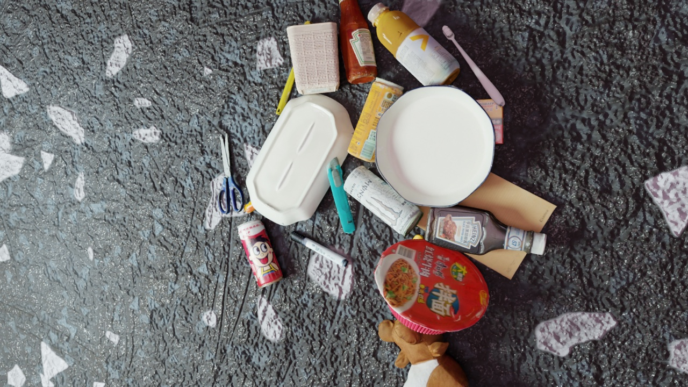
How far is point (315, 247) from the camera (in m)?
0.965
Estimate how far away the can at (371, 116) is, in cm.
89.8
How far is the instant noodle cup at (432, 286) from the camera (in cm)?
84.1
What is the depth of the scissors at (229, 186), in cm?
102.6
